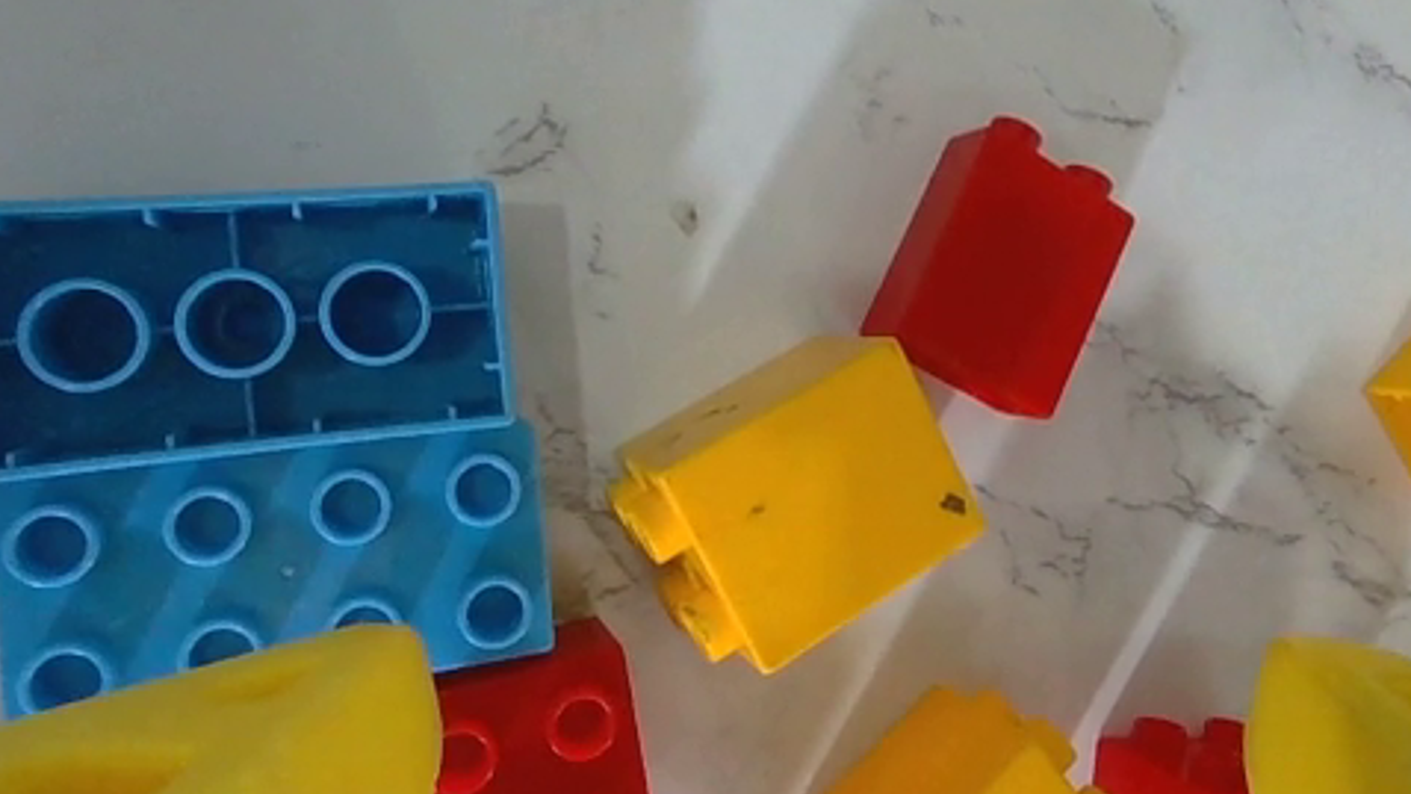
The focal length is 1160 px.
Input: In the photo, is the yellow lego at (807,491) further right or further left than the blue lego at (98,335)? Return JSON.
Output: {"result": "right"}
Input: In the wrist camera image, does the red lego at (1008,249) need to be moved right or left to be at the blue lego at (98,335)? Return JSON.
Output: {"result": "left"}
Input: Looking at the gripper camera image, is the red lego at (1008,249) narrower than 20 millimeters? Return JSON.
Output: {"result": false}
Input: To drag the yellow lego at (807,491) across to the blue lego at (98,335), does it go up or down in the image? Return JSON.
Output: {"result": "up"}
